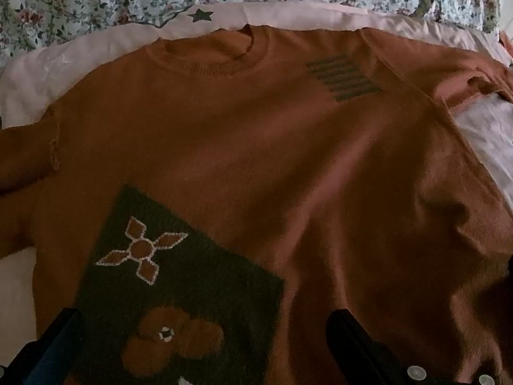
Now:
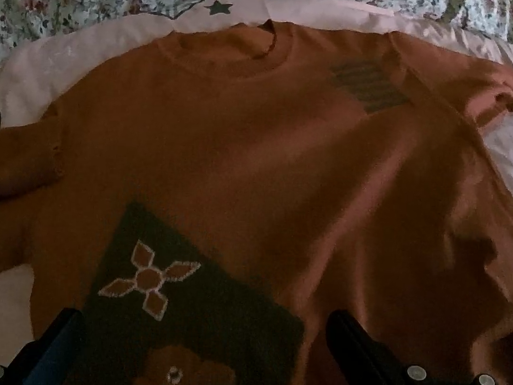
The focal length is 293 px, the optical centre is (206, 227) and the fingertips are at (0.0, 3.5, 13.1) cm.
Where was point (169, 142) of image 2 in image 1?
[157, 134]
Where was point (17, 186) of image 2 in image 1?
[17, 180]
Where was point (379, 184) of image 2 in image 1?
[351, 161]
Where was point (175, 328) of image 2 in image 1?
[167, 291]
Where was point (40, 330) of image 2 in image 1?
[41, 324]
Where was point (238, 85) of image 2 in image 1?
[219, 83]
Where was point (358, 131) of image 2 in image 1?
[331, 117]
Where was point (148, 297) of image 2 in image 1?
[141, 265]
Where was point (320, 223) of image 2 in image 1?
[296, 195]
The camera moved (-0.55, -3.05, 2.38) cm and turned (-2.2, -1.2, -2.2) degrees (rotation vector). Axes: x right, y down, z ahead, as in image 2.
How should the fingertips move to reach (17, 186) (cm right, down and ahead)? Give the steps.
Same point in image 1: (17, 180)
Lens distortion: too large to triangulate
Estimated depth ≈ 25.2 cm
Right of the camera ≈ -19.3 cm
Down from the camera ≈ -4.2 cm
Offset = (right, down, depth) - fingertips = (-19.3, -4.2, 25.2) - (0.0, 3.5, 13.1) = (-19.3, -7.7, 12.1) cm
If I closed now, would that point be between the fingertips? no
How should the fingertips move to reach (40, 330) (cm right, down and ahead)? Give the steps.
Same point in image 1: (41, 324)
Lens distortion: too large to triangulate
Estimated depth ≈ 19.9 cm
Right of the camera ≈ -13.5 cm
Down from the camera ≈ 8.3 cm
Offset = (right, down, depth) - fingertips = (-13.5, 8.3, 19.9) - (0.0, 3.5, 13.1) = (-13.5, 4.8, 6.8) cm
If I closed now, would that point be between the fingertips? no
